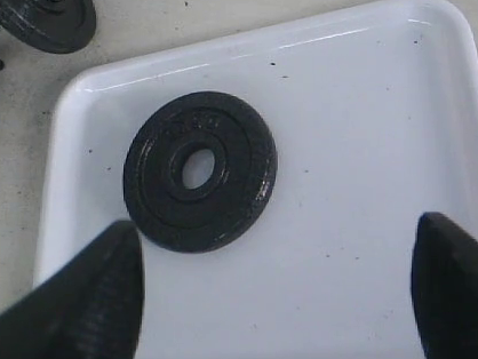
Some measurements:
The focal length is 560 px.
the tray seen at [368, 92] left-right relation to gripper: right
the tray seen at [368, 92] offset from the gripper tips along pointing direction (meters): 0.192
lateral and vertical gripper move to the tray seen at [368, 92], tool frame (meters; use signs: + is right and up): [0.053, -0.028]
